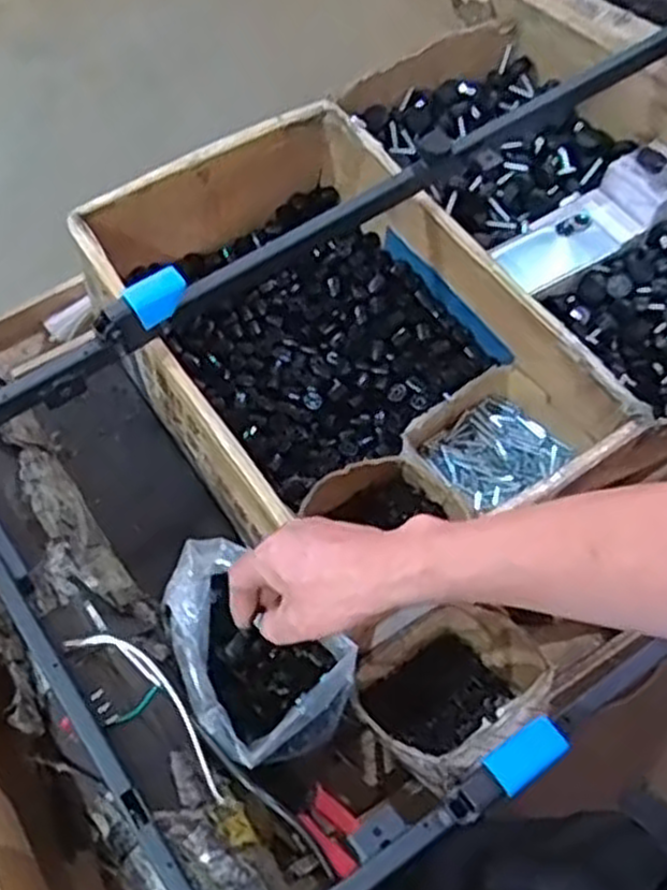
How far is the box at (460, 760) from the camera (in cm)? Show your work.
Opposite edges: (380, 743), (524, 630)
Physical span ≈ 17.4 cm
Span in pixels = √((524 - 380)² + (743 - 630)²) = 183 px
Focal length ≈ 850 px
Depth = focal length · physical span / span in pixels = 850 · 17.4 / 183 = 80.8 cm
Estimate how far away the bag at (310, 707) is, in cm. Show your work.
Opposite edges: (165, 588), (334, 733)
Physical span ≈ 19.1 cm
Span in pixels = √((334 - 165)² + (733 - 588)²) = 223 px
Depth = focal length · physical span / span in pixels = 850 · 19.1 / 223 = 72.8 cm
